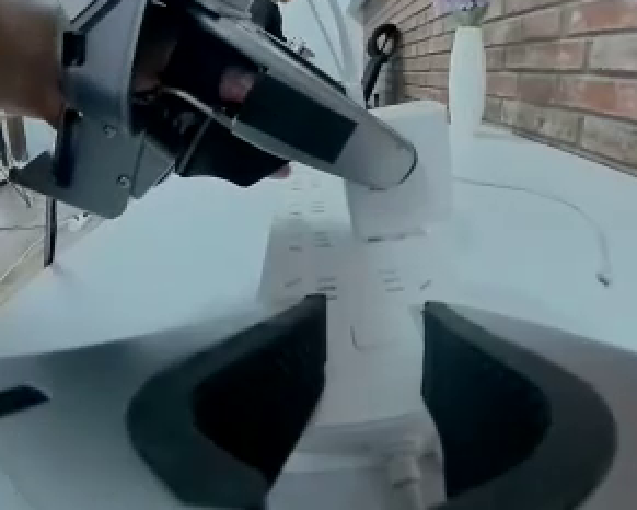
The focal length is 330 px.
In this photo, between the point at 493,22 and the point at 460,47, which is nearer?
the point at 460,47

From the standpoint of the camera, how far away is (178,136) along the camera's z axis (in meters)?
0.155

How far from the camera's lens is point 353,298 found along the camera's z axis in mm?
143

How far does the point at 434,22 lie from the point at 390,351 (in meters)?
1.139

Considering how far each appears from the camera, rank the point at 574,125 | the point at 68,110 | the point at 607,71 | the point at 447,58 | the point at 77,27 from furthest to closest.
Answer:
the point at 447,58
the point at 574,125
the point at 607,71
the point at 68,110
the point at 77,27

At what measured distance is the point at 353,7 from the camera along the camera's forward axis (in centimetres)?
209.1

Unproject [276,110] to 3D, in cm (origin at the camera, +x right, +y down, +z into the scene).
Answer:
(-1.6, -5.2, 11.3)

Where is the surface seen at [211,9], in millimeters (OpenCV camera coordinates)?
(-40, -79, 89)

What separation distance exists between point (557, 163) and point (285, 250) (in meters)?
0.427

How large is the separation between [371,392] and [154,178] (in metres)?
0.124

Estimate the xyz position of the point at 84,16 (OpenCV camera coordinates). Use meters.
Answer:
(-0.080, -0.069, 0.078)

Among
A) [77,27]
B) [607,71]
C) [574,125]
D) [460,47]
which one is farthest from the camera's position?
[460,47]

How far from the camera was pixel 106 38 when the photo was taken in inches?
3.30

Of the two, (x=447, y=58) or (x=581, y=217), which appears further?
(x=447, y=58)

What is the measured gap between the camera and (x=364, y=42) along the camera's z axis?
228.3 centimetres

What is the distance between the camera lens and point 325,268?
0.159 m

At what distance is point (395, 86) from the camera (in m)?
1.445

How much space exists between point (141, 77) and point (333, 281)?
11.4 centimetres

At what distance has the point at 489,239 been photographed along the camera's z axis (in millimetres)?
242

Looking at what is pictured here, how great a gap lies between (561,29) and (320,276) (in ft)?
1.845

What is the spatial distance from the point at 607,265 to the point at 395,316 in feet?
0.576

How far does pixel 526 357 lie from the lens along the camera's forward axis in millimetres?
73
